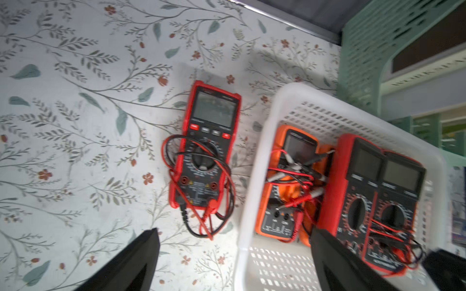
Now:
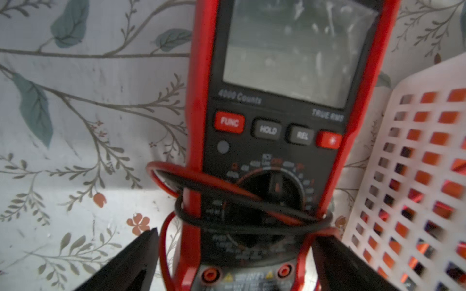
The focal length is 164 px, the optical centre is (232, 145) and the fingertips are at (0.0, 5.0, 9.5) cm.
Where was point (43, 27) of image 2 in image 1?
[135, 95]
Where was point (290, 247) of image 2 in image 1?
[215, 174]
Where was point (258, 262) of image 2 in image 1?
[202, 178]
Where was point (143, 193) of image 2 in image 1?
[154, 163]
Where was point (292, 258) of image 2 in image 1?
[216, 180]
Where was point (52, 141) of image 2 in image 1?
[123, 134]
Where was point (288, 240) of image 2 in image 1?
[214, 170]
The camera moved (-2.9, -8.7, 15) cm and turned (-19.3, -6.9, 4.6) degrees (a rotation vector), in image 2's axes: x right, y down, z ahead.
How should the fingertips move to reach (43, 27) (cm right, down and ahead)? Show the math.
Same point in image 1: (135, 95)
Lens distortion: small
With the camera's turn undone = (135, 95) rotated by (19.3, 6.9, -4.6) degrees = (140, 40)
Parallax in x = 140 - 43 = 97 px
Pixels from centre = 140 - 232 = -92 px
Depth = (focal length * move right - pixels from centre * move ahead) / parallax = (164 * (-2.9) - (-92) * 15) / 97 = (-475.6 - (-1380)) / 97 = 904.4 / 97 = 9.3 cm
Right of the camera: about -10.8 cm
Down from the camera: about -6.3 cm
From the fingertips = (right, down, depth) - fingertips = (-10.8, -6.3, 9.3) - (0.0, 5.0, 9.5) = (-10.8, -11.3, -0.2) cm
Would closing now pinch that exact spot? no
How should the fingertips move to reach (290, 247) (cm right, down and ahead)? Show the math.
Same point in image 1: (215, 174)
Lens distortion: small
With the camera's turn undone = (215, 174) rotated by (19.3, 6.9, -4.6) degrees = (235, 119)
Parallax in y = 119 - 247 = -128 px
Pixels from centre = 119 - 145 = -26 px
Depth = (focal length * move down - pixels from centre * move ahead) / parallax = (164 * (-8.7) - (-26) * 15) / (-128) = (-1426.8 - (-390)) / (-128) = -1036.8 / (-128) = 8.1 cm
Right of the camera: about 2.9 cm
Down from the camera: about 4.8 cm
From the fingertips = (right, down, depth) - fingertips = (2.9, 4.8, 8.1) - (0.0, 5.0, 9.5) = (2.9, -0.2, -1.4) cm
Would closing now pinch that exact spot? maybe
